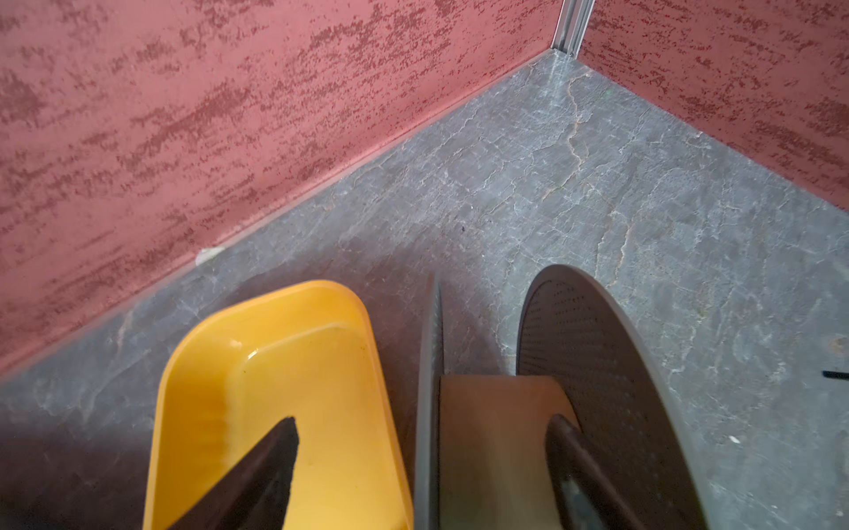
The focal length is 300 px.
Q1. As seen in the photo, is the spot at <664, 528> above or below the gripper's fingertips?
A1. below

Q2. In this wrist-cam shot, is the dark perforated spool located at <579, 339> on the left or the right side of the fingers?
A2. right

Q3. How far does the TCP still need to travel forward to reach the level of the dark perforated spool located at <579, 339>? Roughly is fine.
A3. 4 cm

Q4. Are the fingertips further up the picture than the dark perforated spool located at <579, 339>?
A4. no

